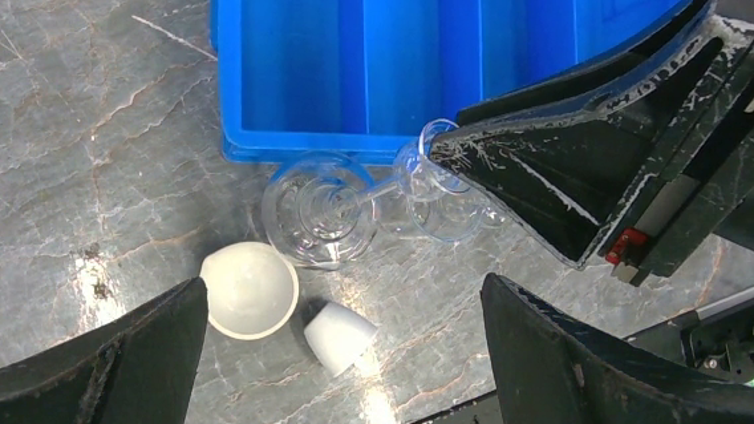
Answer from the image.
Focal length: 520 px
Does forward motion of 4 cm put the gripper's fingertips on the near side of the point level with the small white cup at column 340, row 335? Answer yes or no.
Yes
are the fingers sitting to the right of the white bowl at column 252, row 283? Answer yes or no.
Yes
